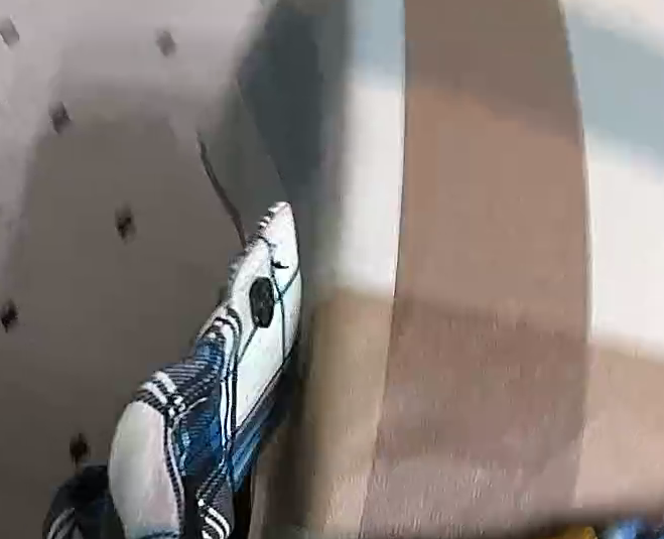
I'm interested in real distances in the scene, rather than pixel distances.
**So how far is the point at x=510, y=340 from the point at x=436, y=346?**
0.019 m

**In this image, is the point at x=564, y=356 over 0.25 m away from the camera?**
no

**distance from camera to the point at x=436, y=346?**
0.132 m

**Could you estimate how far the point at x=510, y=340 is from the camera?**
0.137 m

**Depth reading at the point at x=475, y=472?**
0.130 m

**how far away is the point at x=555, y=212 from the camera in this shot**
0.148 m

